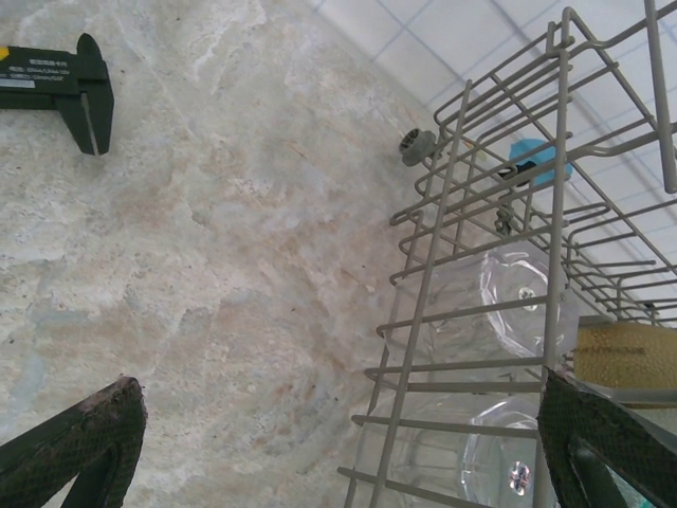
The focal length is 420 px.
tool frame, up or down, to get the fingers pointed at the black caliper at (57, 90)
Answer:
Go up.
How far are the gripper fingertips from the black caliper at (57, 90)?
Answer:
22.9 cm away.
